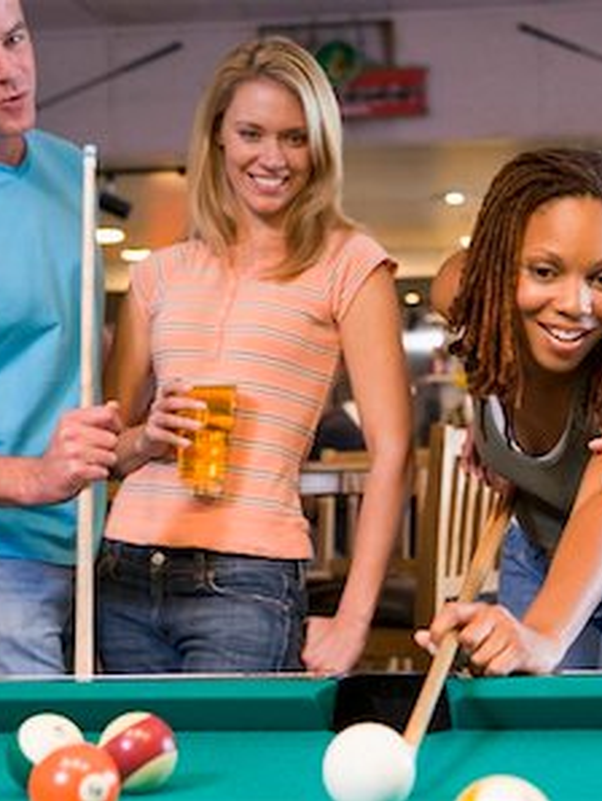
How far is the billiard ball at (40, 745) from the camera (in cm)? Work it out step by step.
Edge pixels: (12, 778), (78, 726)
Real span ≈ 6.8 cm
Span in the image = √((78 − 12)² + (778 − 726)²) = 84 px
Focal length ≈ 1610 px
Depth = focal length × real span ÷ span in the image = 1610 × 6.8 ÷ 84 = 130.3 cm
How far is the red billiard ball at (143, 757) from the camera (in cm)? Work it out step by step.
Edge pixels: (140, 711), (140, 793)
Real span ≈ 6.5 cm
Span in the image = 793 − 711 = 82 px
Depth = focal length × real span ÷ span in the image = 1610 × 6.5 ÷ 82 = 127.6 cm
